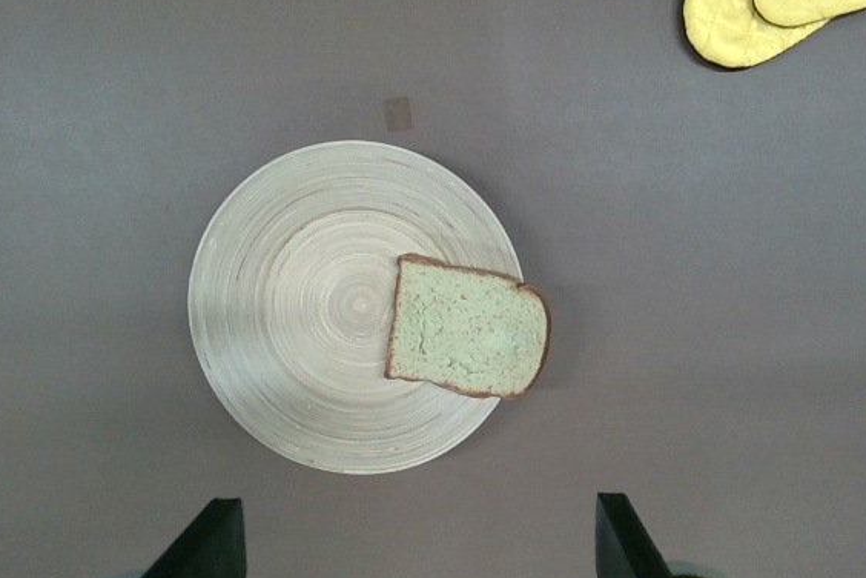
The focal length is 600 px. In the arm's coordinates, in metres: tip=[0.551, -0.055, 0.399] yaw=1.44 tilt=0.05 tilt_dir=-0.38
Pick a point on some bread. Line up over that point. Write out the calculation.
Bread: pixel (472, 328)
Spot straight below the gripper: (454, 296)
Offset right in the picture ~ 0.015 m
Offset up in the picture ~ -0.027 m
Picture right, in the arm's axes = (cos(yaw), sin(yaw)) = (cos(1.44), sin(1.44)) = (0.130, 0.991)
Picture up, in the arm's axes = (-sin(yaw), cos(yaw)) = (-0.991, 0.130)
Move = offset right * picture right + offset up * picture up = 0.015 * (0.130, 0.991) + (-0.027) * (-0.991, 0.130) = (0.029, 0.011) m
Goal = tip + move = (0.551, -0.055) + (0.029, 0.011) = (0.580, -0.044) m
Distance to move = sqrt(0.029**2 + 0.011**2) = 0.031 m
Lined up already (within 0.02 m)? 0.031 >= 0.02, so no
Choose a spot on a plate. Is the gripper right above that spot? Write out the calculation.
Plate: pixel (294, 274)
Spot straight below the gripper: (454, 296)
Offset right in the picture ~ -0.151 m
Offset up in the picture ~ 0.018 m
Picture right, in the arm's axes = (cos(yaw), sin(yaw)) = (cos(1.44), sin(1.44)) = (0.130, 0.991)
Picture up, in the arm's axes = (-sin(yaw), cos(yaw)) = (-0.991, 0.130)
Move = offset right * picture right + offset up * picture up = -0.151 * (0.130, 0.991) + 0.018 * (-0.991, 0.130) = (-0.037, -0.147) m
Goal = tip + move = (0.551, -0.055) + (-0.037, -0.147) = (0.514, -0.202) m
Distance to move = sqrt((-0.037)**2 + (-0.147)**2) = 0.152 m
Lined up (within 0.02 m)? 0.152 >= 0.02, so no
